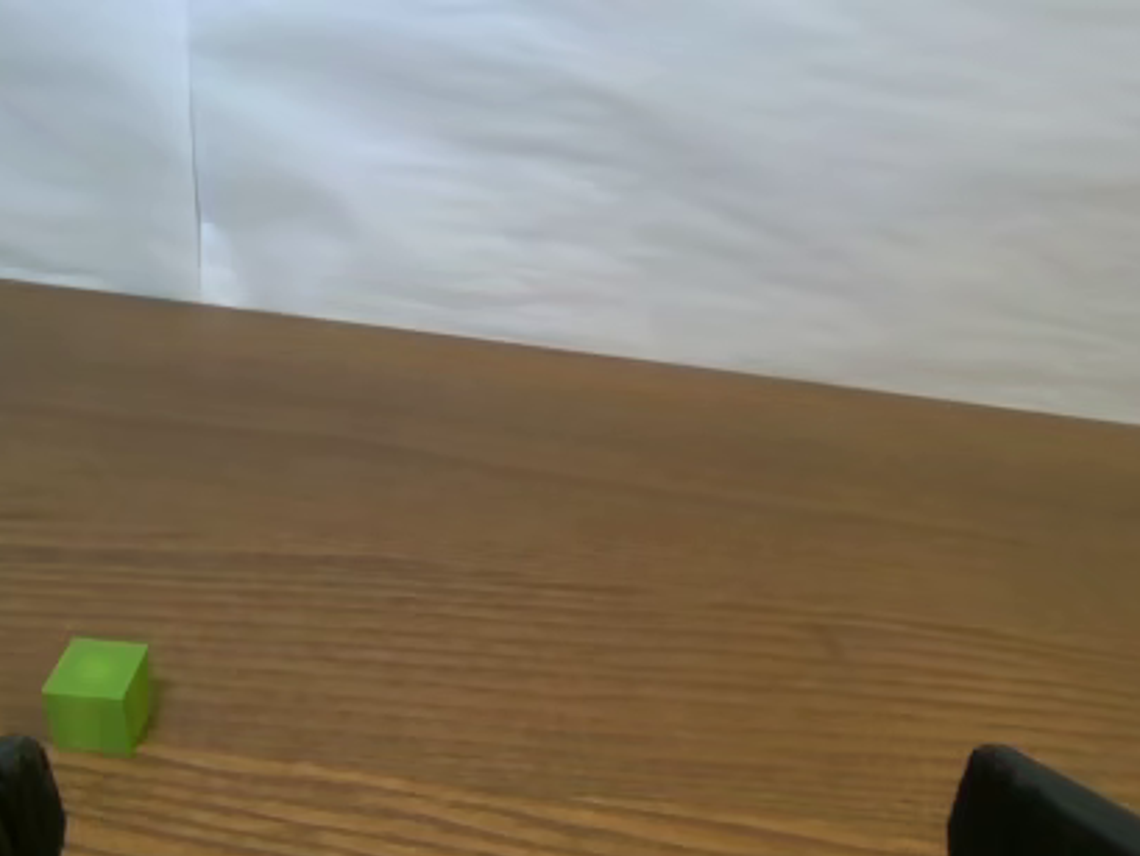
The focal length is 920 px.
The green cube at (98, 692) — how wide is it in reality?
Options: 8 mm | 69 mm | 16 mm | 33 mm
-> 33 mm
